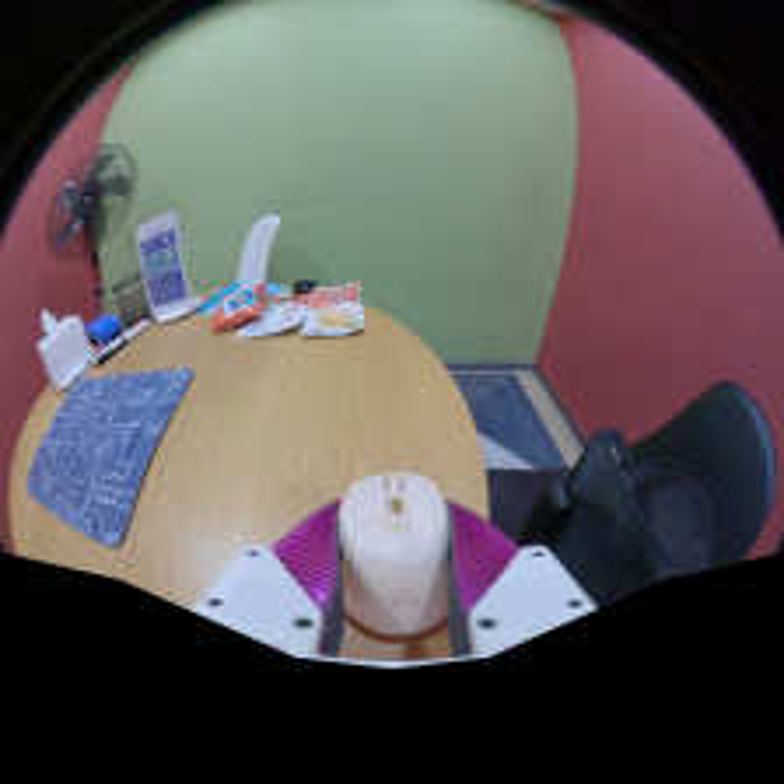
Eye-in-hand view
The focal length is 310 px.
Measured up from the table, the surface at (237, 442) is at 0.0 cm.
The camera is 20.1 cm above the table.
